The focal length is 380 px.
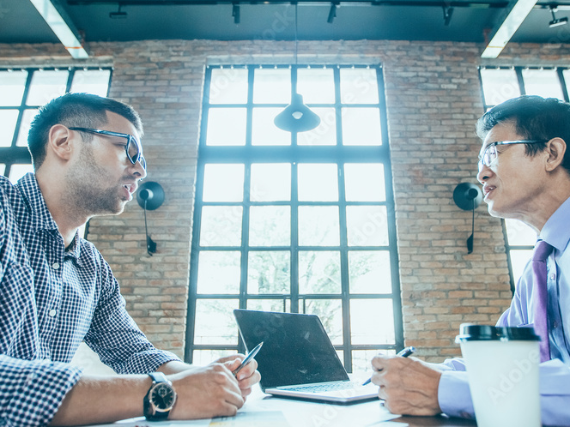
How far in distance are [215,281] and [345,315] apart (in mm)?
1389

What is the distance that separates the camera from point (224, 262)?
159 inches

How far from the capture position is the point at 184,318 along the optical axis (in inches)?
144

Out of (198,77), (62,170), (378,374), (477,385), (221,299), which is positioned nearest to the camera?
(477,385)

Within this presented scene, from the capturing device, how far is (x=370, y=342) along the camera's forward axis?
12.2 feet

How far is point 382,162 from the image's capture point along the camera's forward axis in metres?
4.42

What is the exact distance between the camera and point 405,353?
1094mm

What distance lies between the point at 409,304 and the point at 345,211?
47.1 inches

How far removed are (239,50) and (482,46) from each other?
9.93ft

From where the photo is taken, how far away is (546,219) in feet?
4.85

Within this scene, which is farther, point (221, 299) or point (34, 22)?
point (34, 22)

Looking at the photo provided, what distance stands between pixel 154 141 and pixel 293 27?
2.18 m

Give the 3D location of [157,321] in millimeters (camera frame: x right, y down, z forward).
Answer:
(-1228, 1056, 3646)

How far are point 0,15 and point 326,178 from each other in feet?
13.9

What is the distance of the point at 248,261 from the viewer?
13.3 ft

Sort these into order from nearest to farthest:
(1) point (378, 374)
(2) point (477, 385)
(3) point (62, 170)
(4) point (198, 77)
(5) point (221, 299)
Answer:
(2) point (477, 385) < (1) point (378, 374) < (3) point (62, 170) < (5) point (221, 299) < (4) point (198, 77)

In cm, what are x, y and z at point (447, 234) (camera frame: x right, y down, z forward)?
(172, 23, 397)

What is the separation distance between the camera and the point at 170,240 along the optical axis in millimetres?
3951

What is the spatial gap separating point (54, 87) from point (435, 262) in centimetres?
506

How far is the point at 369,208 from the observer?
13.8 ft

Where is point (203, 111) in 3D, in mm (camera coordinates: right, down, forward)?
(-987, -1221, 4694)

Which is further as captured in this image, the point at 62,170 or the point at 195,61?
the point at 195,61
